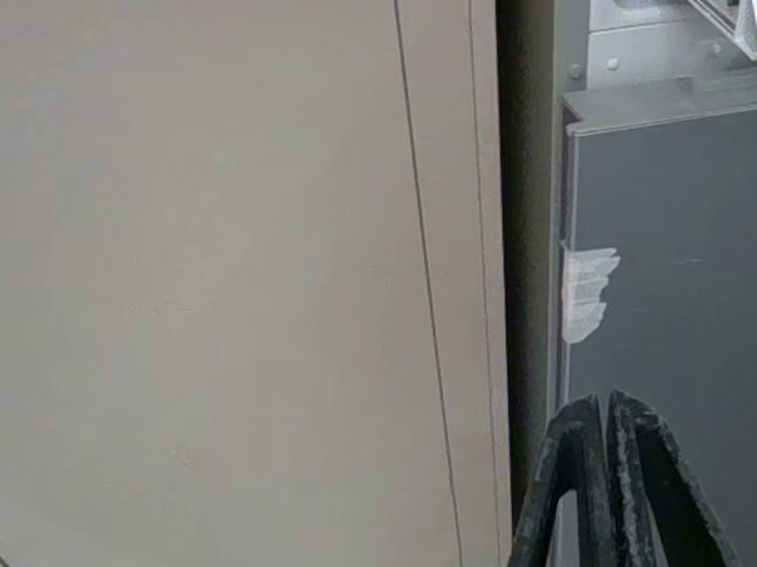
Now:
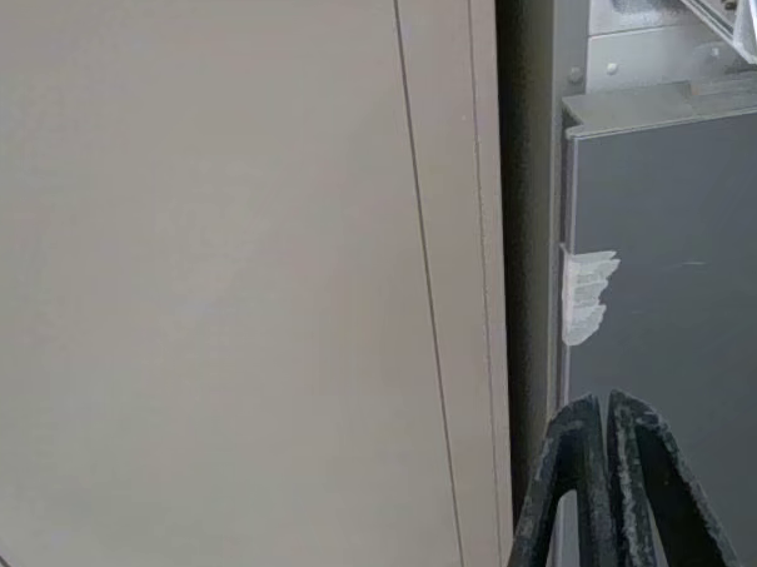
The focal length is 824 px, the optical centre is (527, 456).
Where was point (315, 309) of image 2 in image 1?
[314, 307]
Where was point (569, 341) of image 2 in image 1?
[570, 339]
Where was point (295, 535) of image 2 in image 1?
[294, 533]
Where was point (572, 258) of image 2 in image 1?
[572, 255]
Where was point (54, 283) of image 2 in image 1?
[51, 280]
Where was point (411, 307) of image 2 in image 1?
[410, 304]
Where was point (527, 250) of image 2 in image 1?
[527, 248]
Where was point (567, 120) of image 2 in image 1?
[568, 117]
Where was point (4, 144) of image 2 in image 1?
[0, 140]
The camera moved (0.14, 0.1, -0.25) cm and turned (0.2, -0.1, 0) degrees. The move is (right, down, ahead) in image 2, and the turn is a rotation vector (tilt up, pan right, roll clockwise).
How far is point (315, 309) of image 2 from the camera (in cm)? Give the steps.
In image 1: (314, 307)
Lens distortion: small
Corrected for the turn = (314, 307) rotated by (-0.2, 0.1, 0) degrees = (316, 310)
Shift in x = 316 - 315 = 1 px, too small to triangulate
Depth ≈ 71.0 cm
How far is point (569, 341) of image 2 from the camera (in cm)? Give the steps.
In image 1: (570, 339)
Lens distortion: small
Corrected for the turn = (570, 339) rotated by (-0.2, 0.1, 0) degrees = (571, 342)
Shift in x = 571 - 569 = 2 px, too small to triangulate
Depth ≈ 71.8 cm
